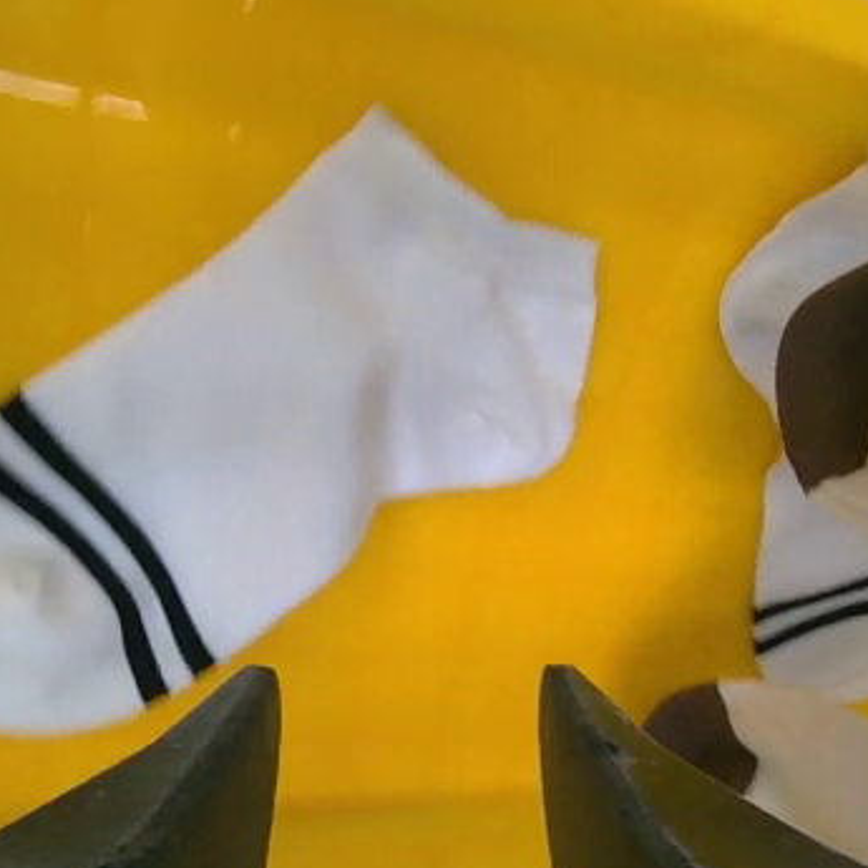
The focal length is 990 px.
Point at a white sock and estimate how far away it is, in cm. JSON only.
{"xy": [232, 444], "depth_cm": 23.3}
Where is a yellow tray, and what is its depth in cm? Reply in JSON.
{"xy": [635, 142], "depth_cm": 23.6}
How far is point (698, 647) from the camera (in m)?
0.313
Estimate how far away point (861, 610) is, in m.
0.306
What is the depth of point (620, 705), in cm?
31.2
